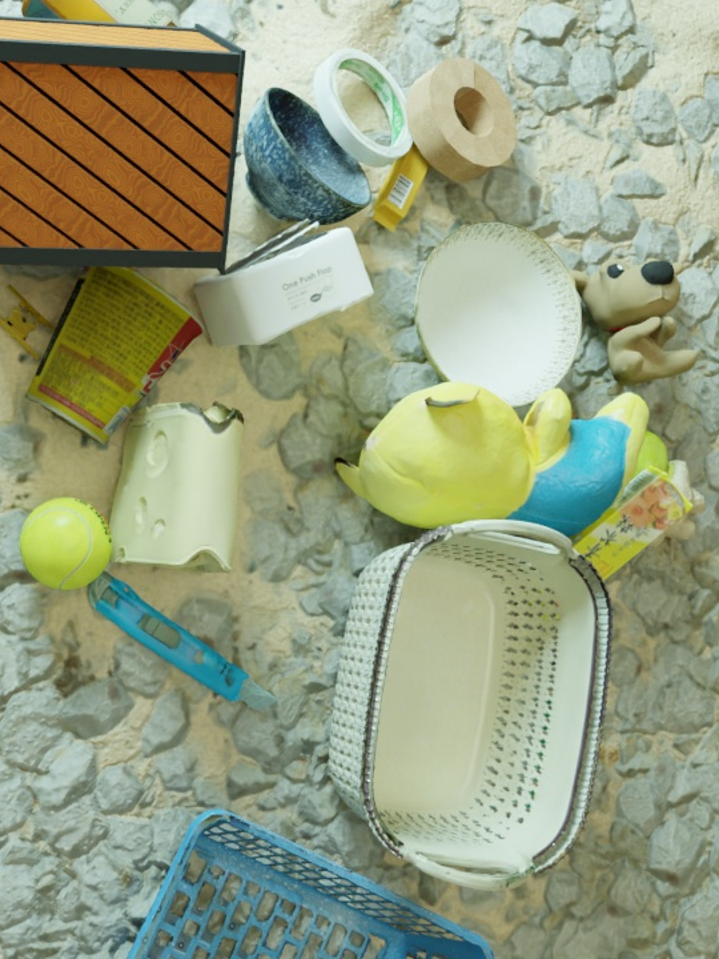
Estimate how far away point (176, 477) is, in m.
0.827
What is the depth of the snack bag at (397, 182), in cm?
98.2
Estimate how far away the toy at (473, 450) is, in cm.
92.5
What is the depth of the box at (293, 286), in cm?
90.0
